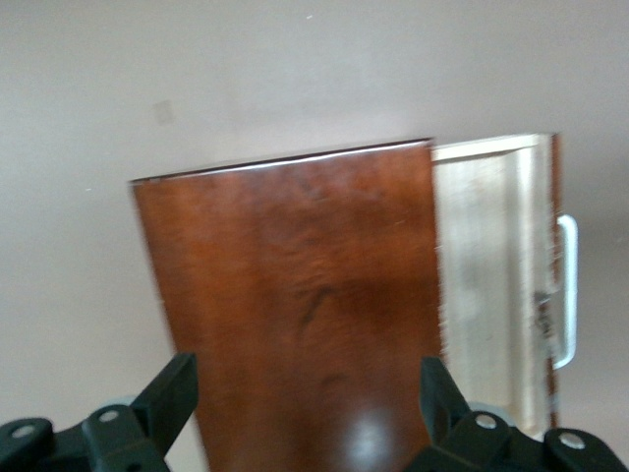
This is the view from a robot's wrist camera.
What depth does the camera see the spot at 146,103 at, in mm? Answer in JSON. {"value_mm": 512}
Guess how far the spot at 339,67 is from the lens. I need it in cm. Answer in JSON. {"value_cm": 47.7}
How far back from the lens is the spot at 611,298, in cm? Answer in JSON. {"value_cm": 51.8}
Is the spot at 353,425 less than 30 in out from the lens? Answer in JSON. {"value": true}
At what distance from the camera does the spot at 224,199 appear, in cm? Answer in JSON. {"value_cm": 32.2}
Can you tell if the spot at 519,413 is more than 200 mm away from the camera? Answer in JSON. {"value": true}
